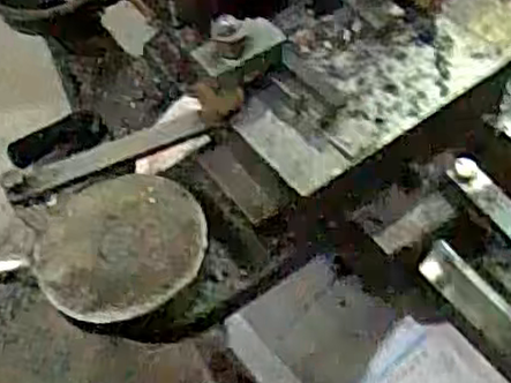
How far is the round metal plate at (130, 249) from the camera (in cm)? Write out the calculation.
Opposite edges: (32, 246), (208, 246)
Real size ≈ 10.5 cm
Size in pixels = 208 - 32 = 176 px
Focal length ≈ 780 px
Distance = focal length × real size / size in pixels = 780 × 10.5 / 176 = 46.5 cm
